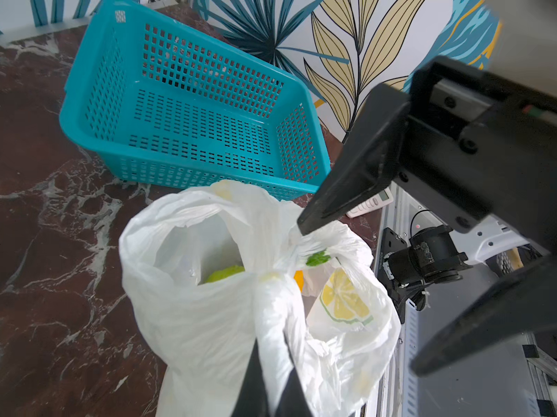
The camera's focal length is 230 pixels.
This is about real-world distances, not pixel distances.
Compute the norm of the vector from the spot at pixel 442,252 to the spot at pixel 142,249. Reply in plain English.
~454 millimetres
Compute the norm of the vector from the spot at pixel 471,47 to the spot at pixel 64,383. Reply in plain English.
~798 millimetres
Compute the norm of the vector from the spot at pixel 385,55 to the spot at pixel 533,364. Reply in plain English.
~822 millimetres
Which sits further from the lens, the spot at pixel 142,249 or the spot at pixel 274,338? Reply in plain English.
My answer is the spot at pixel 142,249.
